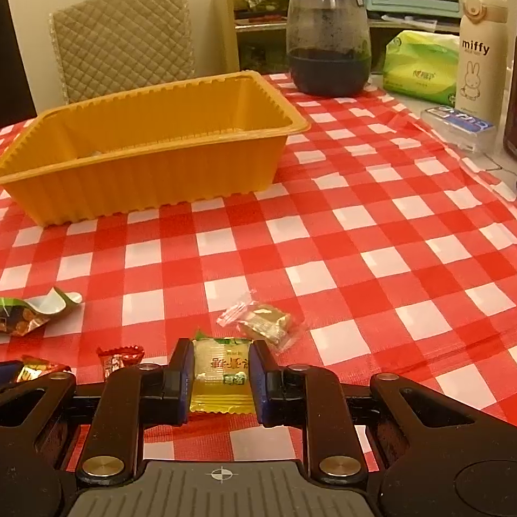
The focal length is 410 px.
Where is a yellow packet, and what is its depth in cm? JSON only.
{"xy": [222, 377], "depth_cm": 12.9}
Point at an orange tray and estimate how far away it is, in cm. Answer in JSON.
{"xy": [140, 159], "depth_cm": 30.1}
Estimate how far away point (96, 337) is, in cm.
24.1
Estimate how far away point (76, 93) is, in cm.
114.5
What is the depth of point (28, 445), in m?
0.058
